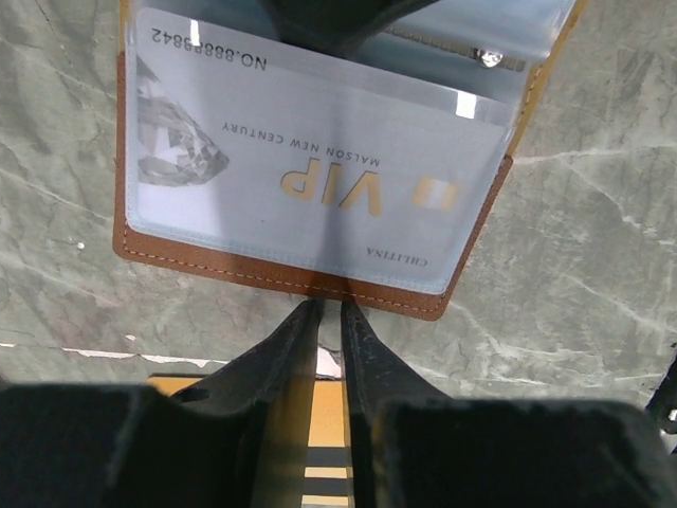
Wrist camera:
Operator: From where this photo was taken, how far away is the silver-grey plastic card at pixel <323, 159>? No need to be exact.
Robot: Roughly 11 cm from the viewpoint.
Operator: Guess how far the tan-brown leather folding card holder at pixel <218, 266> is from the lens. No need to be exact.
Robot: 14 cm.
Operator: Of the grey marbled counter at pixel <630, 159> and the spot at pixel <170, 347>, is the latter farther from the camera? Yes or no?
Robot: Yes
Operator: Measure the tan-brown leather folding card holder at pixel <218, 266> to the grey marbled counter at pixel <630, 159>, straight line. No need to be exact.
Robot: Looks like 12 cm.
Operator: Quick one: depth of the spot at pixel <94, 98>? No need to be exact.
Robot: Estimated at 12 cm.
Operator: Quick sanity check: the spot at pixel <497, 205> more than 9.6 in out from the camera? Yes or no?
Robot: No
